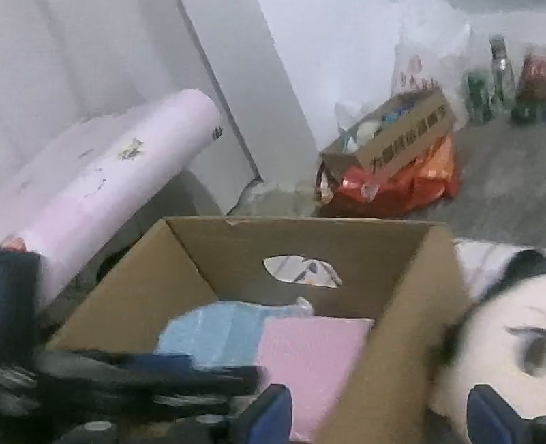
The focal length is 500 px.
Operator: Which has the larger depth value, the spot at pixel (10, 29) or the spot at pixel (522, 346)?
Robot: The spot at pixel (10, 29).
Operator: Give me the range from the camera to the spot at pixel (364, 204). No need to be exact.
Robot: Approximately 1176 millimetres.
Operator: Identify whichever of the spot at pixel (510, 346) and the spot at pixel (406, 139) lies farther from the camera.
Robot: The spot at pixel (406, 139).
